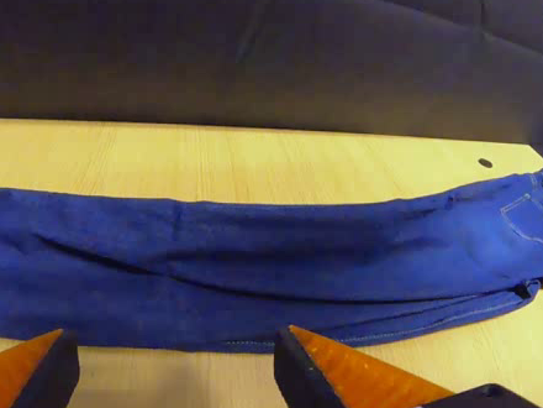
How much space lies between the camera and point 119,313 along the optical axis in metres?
0.296

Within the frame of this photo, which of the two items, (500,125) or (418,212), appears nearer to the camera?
(418,212)

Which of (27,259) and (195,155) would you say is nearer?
(27,259)

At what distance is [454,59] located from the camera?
0.500 meters

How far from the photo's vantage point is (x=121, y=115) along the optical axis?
0.515 metres

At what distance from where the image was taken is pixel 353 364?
128mm

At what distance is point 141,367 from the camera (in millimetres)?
265

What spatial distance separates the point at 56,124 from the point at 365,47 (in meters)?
0.459

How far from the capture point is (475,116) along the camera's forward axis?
618mm

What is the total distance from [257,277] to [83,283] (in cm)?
15.4

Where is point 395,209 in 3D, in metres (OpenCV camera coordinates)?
(0.153, 0.011, 0.468)

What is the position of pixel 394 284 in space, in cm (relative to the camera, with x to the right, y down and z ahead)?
(12.5, 9.1, 37.4)

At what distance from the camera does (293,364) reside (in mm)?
138

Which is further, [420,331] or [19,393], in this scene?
[420,331]

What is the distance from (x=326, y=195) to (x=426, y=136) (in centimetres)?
28.2

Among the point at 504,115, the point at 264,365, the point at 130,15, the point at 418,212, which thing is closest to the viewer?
the point at 264,365

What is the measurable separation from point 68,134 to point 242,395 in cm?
45.4

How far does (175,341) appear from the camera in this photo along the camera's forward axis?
287 millimetres

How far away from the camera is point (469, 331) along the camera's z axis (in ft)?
1.160

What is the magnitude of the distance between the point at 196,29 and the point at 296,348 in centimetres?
39.1

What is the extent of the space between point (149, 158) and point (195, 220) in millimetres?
154

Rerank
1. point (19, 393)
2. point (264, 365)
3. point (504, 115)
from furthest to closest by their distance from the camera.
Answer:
point (504, 115), point (264, 365), point (19, 393)

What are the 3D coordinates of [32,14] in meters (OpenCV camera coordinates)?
(-0.252, -0.235, 0.326)
